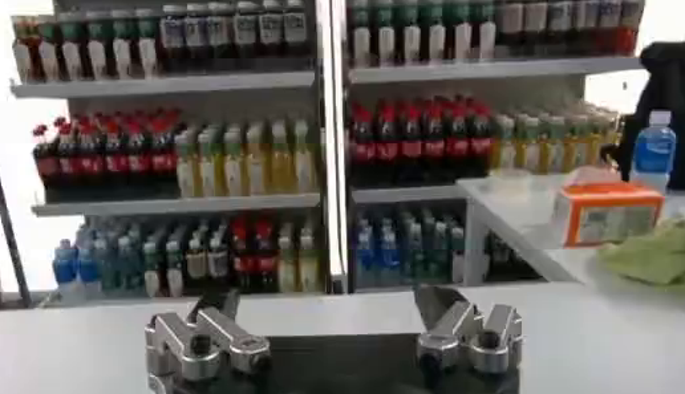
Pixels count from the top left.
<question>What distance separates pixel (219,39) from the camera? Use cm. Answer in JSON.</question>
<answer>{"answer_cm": 126.5}</answer>
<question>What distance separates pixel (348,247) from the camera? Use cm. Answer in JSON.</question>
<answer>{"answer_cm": 133.5}</answer>
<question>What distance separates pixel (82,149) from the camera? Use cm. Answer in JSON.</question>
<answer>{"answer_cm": 128.7}</answer>
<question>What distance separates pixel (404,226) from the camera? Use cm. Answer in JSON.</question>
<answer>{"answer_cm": 145.2}</answer>
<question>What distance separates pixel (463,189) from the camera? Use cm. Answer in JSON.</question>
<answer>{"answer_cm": 114.9}</answer>
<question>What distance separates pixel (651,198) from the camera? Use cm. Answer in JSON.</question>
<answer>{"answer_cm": 75.2}</answer>
